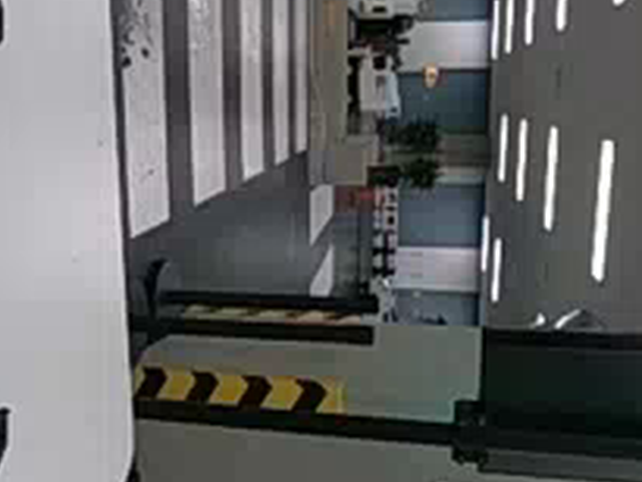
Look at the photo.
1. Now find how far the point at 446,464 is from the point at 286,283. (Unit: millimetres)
about 3415 millimetres
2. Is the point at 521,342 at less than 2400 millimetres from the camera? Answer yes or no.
yes
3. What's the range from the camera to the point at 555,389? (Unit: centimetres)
about 150.7 centimetres
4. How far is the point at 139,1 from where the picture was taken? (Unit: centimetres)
about 241.1 centimetres
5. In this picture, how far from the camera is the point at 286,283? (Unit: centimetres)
about 561.1 centimetres
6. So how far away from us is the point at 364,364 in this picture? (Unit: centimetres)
about 252.4 centimetres
